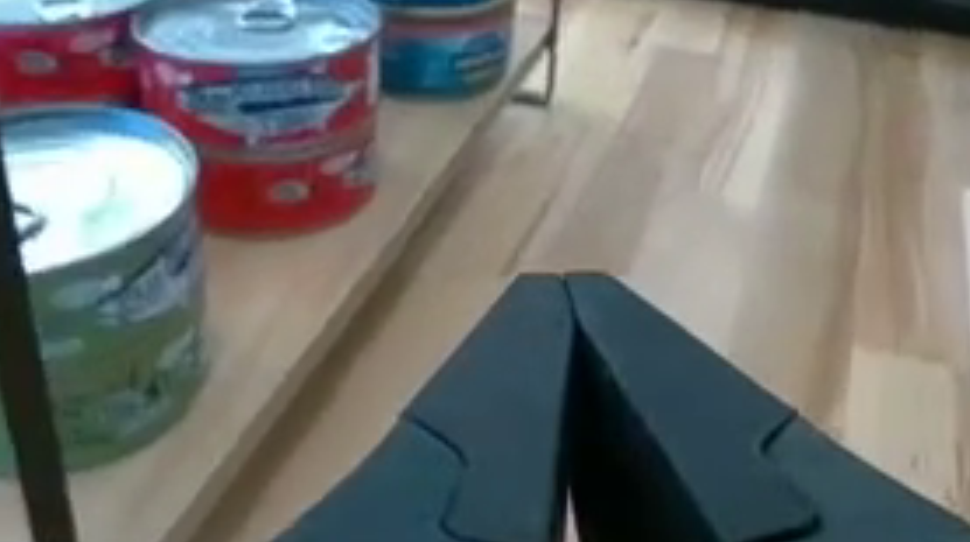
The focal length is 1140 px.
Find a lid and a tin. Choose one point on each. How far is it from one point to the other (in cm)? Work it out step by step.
Lid: pixel (99, 169), depth ≈ 30.4 cm
Tin: pixel (257, 50), depth ≈ 37.5 cm
Difference across the image ≈ 4.7 cm
Depth difference = 37.5 - 30.4 = 7.1 cm
Straight-line distance = √(difference across the image² + depth difference²) = √(4.7² + 7.1²) = 8.5 cm
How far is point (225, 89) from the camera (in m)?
0.364
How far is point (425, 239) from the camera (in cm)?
47.9
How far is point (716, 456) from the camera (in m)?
0.069
